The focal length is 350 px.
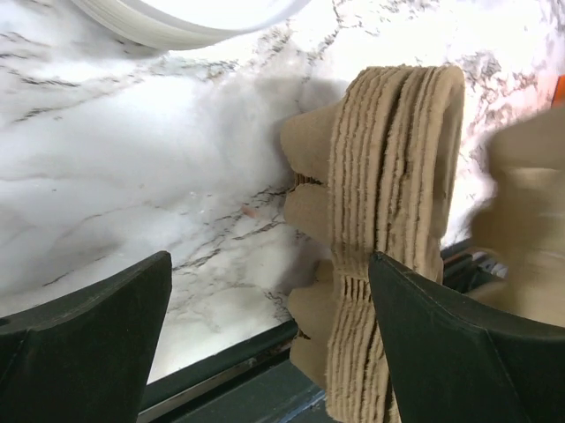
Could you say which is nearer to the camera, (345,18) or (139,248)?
(139,248)

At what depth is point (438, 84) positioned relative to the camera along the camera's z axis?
0.129m

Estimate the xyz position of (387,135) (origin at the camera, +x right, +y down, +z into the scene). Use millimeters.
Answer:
(41, -32, 137)

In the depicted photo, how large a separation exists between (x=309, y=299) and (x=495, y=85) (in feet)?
1.137

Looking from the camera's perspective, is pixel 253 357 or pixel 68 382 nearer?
pixel 68 382

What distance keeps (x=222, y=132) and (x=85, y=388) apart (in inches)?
5.10

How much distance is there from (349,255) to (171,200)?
90 mm

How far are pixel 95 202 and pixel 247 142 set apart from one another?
8.2 centimetres

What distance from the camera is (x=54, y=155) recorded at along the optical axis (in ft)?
0.440

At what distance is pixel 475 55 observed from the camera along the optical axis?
33.7 cm

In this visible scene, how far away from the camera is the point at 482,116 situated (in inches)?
15.27

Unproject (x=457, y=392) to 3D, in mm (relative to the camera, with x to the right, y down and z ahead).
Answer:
(37, 38, 74)

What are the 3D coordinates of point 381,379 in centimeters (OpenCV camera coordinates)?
(4.6, 7.8, 16.4)

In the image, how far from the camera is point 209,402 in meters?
0.231

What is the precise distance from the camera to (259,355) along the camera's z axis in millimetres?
255

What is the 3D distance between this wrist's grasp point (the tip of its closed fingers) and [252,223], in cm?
6.4

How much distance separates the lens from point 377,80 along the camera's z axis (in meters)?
0.141

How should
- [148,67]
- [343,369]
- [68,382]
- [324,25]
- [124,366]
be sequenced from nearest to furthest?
[68,382]
[124,366]
[148,67]
[343,369]
[324,25]

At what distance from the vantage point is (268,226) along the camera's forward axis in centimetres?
22.0

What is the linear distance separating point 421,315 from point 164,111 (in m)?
0.135

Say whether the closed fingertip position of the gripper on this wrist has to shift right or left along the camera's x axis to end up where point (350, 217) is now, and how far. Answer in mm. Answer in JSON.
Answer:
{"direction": "right", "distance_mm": 35}

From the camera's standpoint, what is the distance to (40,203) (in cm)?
13.5

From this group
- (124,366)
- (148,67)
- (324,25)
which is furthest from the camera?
(324,25)

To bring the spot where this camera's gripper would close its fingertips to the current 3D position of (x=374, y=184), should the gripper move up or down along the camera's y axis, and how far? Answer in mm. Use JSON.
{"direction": "up", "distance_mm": 31}

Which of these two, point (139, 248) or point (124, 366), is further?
point (139, 248)

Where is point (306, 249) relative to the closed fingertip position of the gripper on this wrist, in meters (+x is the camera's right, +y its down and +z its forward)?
(0.022, 0.006, 0.101)

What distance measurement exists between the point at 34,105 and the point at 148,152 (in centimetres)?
4.5
